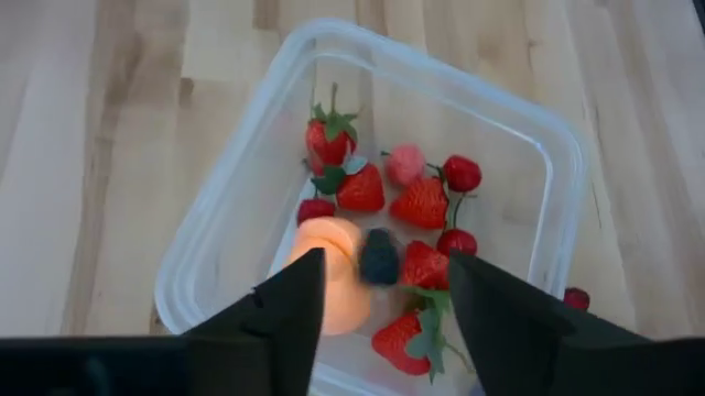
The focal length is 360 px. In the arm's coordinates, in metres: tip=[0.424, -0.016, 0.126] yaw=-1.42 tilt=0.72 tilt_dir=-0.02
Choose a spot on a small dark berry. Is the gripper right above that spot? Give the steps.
Small dark berry: pixel (380, 255)
Spot straight below the gripper: (359, 289)
Error right in the image ≈ 0.011 m
Error up in the image ≈ 0.015 m
Image right, in the arm's axes = (cos(yaw), sin(yaw)) = (cos(-1.42), sin(-1.42)) = (0.150, -0.989)
Image up, in the arm's axes = (-sin(yaw), cos(yaw)) = (0.989, 0.150)
Move = error right · image right + error up · image up = 0.011 · (0.150, -0.989) + 0.015 · (0.989, 0.150) = (0.016, -0.009) m
Target = tip + move = (0.424, -0.016) + (0.016, -0.009) = (0.440, -0.025) m
Distance to move = √(0.016² + (-0.009)²) = 0.018 m
Lined up (within 0.02 m)? 0.018 < 0.02, so yes
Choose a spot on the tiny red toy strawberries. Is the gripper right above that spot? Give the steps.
Tiny red toy strawberries: pixel (421, 206)
Spot straight below the gripper: (359, 289)
Error right in the image ≈ 0.045 m
Error up in the image ≈ 0.054 m
Image right, in the arm's axes = (cos(yaw), sin(yaw)) = (cos(-1.42), sin(-1.42)) = (0.150, -0.989)
Image up, in the arm's axes = (-sin(yaw), cos(yaw)) = (0.989, 0.150)
Move = error right · image right + error up · image up = 0.045 · (0.150, -0.989) + 0.054 · (0.989, 0.150) = (0.060, -0.036) m
Target = tip + move = (0.424, -0.016) + (0.060, -0.036) = (0.484, -0.052) m
Distance to move = √(0.060² + (-0.036)²) = 0.070 m
Lined up (within 0.02 m)? 0.070 ≥ 0.02, so no
